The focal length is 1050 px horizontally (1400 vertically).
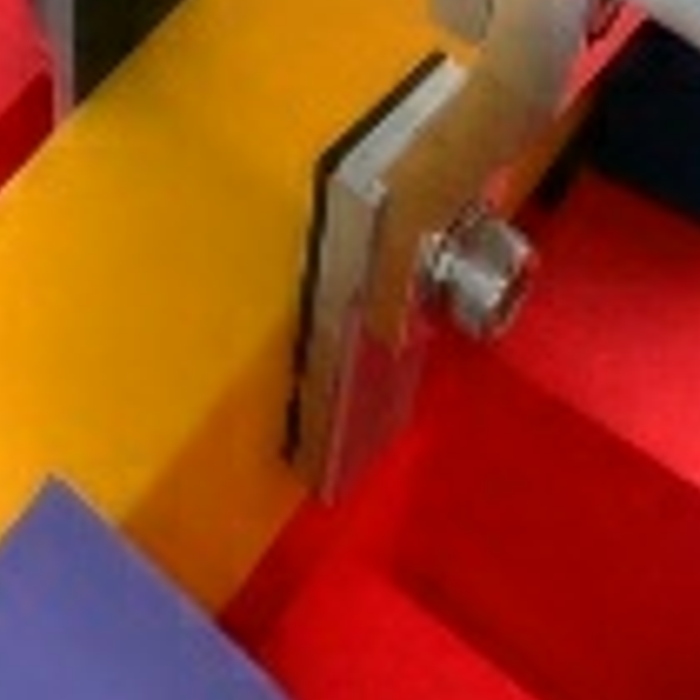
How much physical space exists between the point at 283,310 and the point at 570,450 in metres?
0.06

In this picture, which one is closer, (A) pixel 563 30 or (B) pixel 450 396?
(A) pixel 563 30

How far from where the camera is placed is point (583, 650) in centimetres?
18.7

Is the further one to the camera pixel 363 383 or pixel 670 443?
pixel 670 443

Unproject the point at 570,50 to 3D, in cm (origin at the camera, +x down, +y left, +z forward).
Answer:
(-2.1, -2.0, 10.7)

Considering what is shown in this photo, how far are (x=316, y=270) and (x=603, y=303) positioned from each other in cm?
6.8

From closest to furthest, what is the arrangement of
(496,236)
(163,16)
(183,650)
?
1. (183,650)
2. (496,236)
3. (163,16)

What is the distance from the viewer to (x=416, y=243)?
0.11 m

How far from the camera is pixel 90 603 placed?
8.7cm

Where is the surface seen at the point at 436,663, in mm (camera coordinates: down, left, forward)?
(32, -12, 143)

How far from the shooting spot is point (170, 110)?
0.441 ft

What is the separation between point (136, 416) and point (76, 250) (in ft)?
0.07

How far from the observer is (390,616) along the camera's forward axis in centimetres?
14.7

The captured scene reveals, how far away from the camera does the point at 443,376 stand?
0.18 metres

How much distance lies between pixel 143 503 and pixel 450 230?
3.9 centimetres

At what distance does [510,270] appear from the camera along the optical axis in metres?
0.11

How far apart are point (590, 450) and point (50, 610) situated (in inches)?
3.88

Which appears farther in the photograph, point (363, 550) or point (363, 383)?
point (363, 550)

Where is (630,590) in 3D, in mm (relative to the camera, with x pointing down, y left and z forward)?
(29, -44, 173)

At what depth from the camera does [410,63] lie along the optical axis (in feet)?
0.47

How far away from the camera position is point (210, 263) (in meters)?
0.12

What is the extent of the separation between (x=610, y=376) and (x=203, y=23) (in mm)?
72

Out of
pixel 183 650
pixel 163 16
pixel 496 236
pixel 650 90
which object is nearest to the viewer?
pixel 183 650
